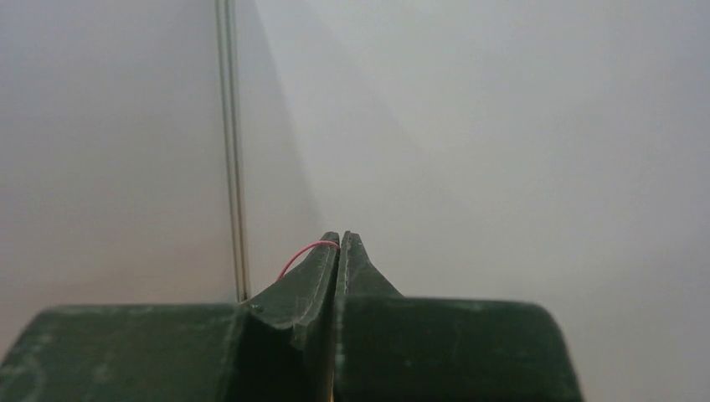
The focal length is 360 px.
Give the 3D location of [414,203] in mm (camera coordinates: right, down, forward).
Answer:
(86, 6, 488)

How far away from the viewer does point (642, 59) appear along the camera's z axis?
283mm

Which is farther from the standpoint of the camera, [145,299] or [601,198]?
[145,299]

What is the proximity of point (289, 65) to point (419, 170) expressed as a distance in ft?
1.101

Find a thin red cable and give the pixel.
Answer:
(297,255)

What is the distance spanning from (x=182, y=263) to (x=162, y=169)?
0.246m

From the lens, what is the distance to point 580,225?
13.36 inches

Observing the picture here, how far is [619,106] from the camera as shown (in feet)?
0.980

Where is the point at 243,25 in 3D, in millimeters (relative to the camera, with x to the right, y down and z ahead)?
(-226, -362, 745)

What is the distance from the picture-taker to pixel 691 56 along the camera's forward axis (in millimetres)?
263

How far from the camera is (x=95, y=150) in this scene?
70.4 centimetres

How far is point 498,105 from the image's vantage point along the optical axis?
14.81 inches

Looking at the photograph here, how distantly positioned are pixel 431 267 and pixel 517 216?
5.74 inches

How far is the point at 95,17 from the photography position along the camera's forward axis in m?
0.643

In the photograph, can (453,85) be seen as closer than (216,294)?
Yes

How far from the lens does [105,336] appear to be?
0.032 meters

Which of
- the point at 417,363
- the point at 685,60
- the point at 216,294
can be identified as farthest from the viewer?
the point at 216,294

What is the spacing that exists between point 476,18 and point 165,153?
688 millimetres
